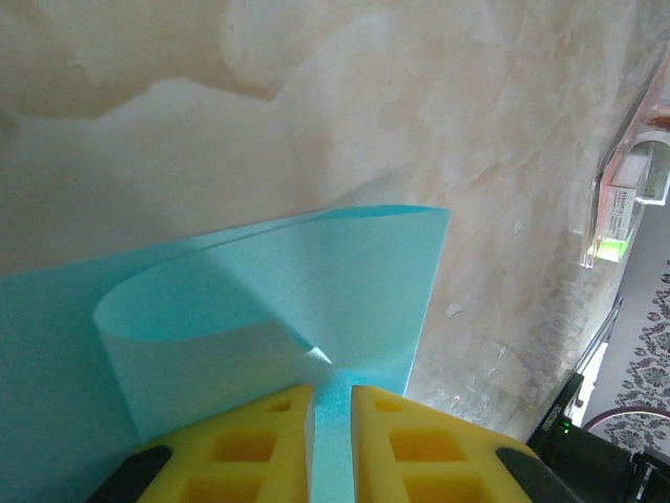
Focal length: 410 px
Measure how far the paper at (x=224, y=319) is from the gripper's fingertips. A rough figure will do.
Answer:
38mm
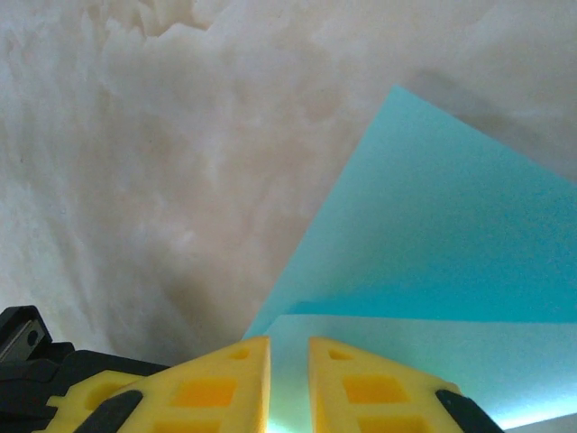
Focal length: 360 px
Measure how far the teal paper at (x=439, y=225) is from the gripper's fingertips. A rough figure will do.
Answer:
50mm
